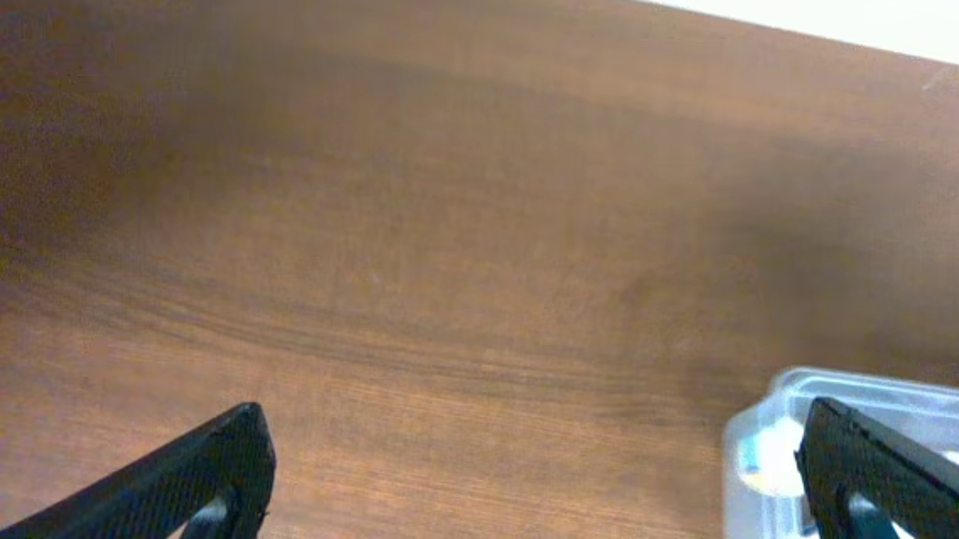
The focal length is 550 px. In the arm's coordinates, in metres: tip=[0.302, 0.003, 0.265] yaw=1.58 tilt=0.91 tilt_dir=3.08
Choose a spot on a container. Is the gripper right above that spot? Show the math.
Container: pixel (929, 411)
Spot straight below the gripper: (495, 481)
Error right in the picture ≈ 0.254 m
Error up in the picture ≈ 0.039 m
Picture right, in the arm's axes = (cos(yaw), sin(yaw)) = (cos(1.58), sin(1.58)) = (-0.009, 1.000)
Picture up, in the arm's axes = (-sin(yaw), cos(yaw)) = (-1.000, -0.009)
Move = error right × picture right + error up × picture up = 0.254 × (-0.009, 1.000) + 0.039 × (-1.000, -0.009) = (-0.041, 0.254) m
New position = tip + move = (0.302, 0.003) + (-0.041, 0.254) = (0.261, 0.257) m
Length of the move = √((-0.041)² + 0.254²) = 0.257 m
Lined up (within 0.02 m)? 0.257 ≥ 0.02, so no
